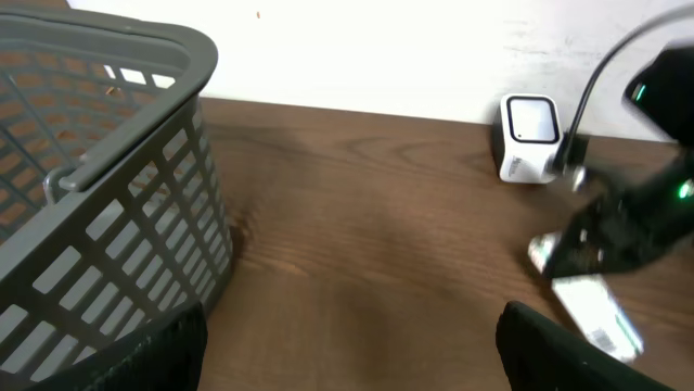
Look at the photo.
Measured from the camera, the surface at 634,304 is 41.6 cm away.
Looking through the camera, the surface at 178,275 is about 30.7 cm away.
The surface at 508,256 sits 45.7 cm from the camera.
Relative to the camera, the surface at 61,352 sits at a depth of 21.0 cm.
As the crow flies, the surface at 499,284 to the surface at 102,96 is 47.8 cm.
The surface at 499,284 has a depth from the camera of 43.3 cm.
